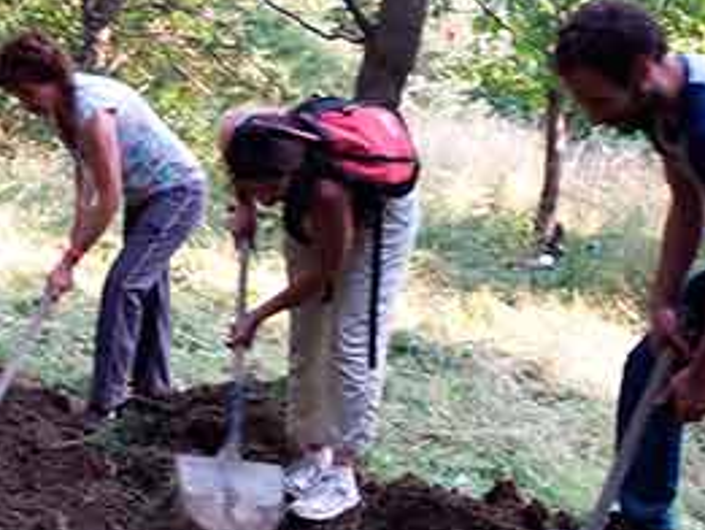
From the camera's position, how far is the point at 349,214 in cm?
455

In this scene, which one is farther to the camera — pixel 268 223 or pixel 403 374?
pixel 268 223

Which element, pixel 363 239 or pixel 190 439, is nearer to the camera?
pixel 363 239

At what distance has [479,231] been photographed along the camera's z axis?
1633cm

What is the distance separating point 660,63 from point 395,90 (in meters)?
1.83

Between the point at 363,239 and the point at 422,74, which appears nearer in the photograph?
the point at 363,239

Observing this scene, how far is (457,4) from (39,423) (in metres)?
7.20

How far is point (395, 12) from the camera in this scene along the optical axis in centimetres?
562

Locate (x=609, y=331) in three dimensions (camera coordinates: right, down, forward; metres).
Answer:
(1.82, 0.48, 11.98)

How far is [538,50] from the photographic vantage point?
22.4 ft

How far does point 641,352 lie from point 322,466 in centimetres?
99

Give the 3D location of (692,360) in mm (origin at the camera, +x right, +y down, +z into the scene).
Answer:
(834, 239, 4148)

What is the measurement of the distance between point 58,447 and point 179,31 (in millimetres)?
9896

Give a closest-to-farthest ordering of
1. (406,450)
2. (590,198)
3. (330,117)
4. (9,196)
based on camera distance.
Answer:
(330,117) < (406,450) < (9,196) < (590,198)

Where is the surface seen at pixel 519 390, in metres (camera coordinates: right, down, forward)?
(0.89, 0.67, 8.91)

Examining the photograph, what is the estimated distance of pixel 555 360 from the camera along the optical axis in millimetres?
9972

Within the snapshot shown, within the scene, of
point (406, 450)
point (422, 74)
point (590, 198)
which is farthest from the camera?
point (422, 74)

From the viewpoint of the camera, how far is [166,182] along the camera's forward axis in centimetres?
576

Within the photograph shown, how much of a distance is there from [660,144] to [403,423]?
11.6 feet

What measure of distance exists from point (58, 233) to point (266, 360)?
3.10 meters

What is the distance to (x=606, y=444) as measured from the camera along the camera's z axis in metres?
8.07

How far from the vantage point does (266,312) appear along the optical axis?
187 inches

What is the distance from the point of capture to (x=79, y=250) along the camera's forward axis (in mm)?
5486
